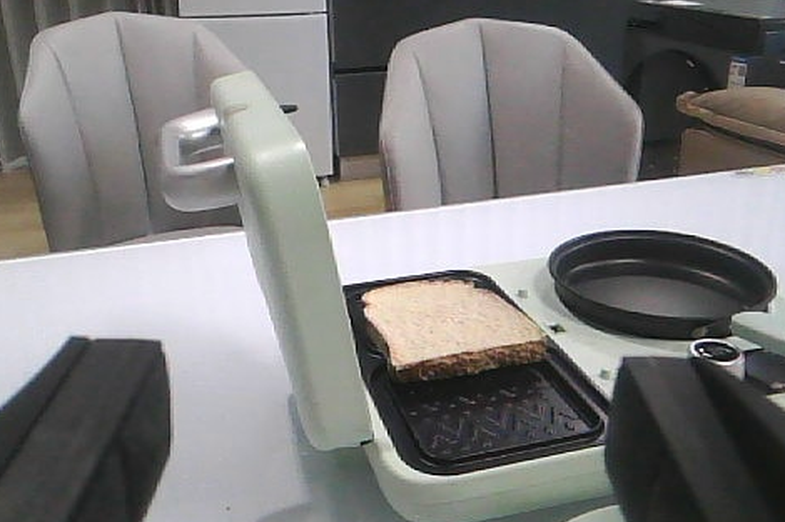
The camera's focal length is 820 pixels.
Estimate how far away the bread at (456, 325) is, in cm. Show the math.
True size ≈ 10.6 cm
Endpoints: (373, 336), (525, 316)
Size in the image = √((525 − 373)² + (336 − 316)²) = 153 px
Depth = focal length × true size / size in the image = 820 × 10.6 / 153 = 56.8 cm
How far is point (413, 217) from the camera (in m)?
0.970
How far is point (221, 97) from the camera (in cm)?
50.7
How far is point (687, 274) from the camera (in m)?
0.672
